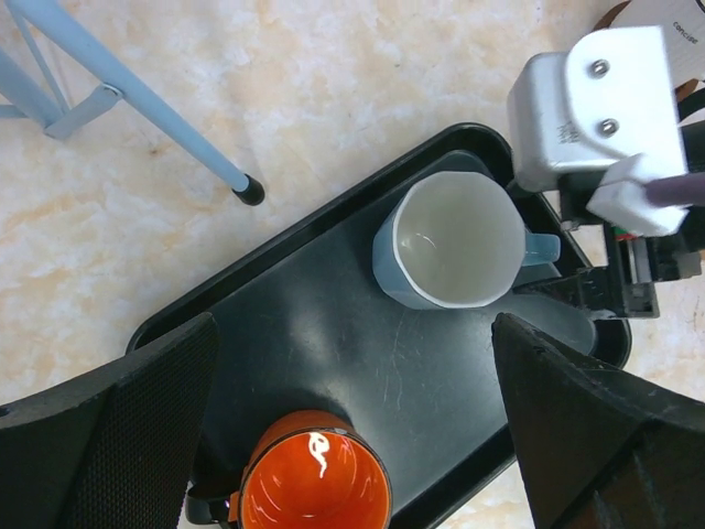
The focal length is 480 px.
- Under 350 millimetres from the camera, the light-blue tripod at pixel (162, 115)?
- yep
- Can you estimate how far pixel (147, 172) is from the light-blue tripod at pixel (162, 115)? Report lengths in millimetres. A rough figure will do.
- 125 millimetres
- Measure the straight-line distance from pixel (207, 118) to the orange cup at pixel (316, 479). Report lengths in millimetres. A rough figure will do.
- 292 millimetres
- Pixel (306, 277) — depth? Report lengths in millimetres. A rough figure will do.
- 376 millimetres
